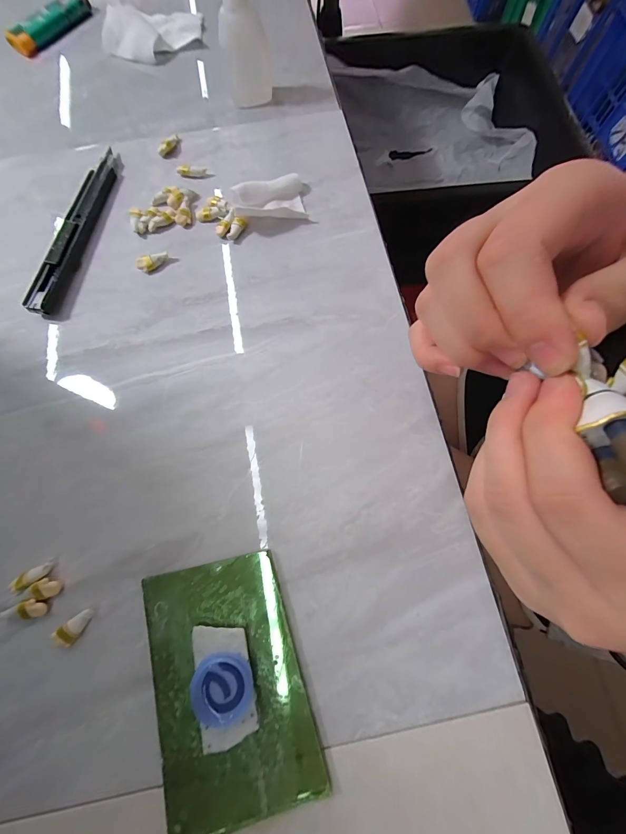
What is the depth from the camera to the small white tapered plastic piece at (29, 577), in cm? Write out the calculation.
Edges: (9, 589), (55, 562)
Physical size across the view ≈ 2.7 cm
Apparent size = sqrt((55 - 9)^2 + (589 - 562)^2) = 53 px
Focal length ≈ 310 px
Distance from the camera = focal length * physical size / apparent size = 310 * 2.7 / 53 = 15.8 cm
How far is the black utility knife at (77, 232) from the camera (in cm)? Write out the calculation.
Edges: (115, 155), (36, 313)
Physical size across the view ≈ 12.1 cm
Apparent size = sqrt((115 - 36)^2 + (313 - 155)^2) = 177 px
Distance from the camera = focal length * physical size / apparent size = 310 * 12.1 / 177 = 21.2 cm
